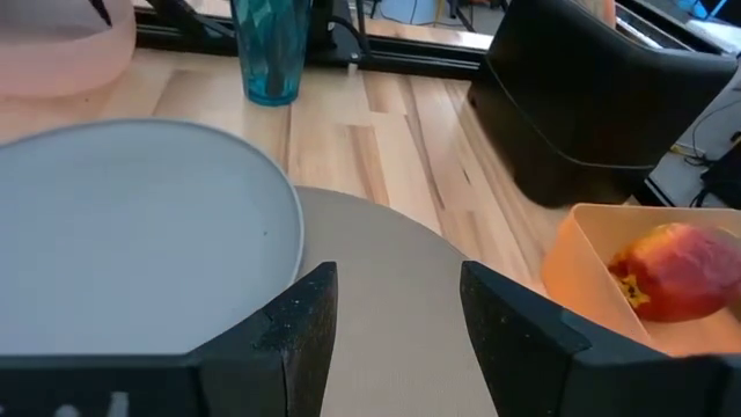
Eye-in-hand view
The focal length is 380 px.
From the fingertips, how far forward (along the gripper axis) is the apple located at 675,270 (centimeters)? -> 13.1cm
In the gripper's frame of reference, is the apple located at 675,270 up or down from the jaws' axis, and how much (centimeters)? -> Down: 7.3cm
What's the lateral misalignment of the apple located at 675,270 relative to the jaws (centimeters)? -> Right: 20.3cm
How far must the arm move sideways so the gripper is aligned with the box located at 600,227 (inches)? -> Right: 7.3in
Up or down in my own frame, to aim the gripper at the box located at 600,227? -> Down
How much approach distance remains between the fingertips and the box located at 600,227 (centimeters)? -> 19.3cm
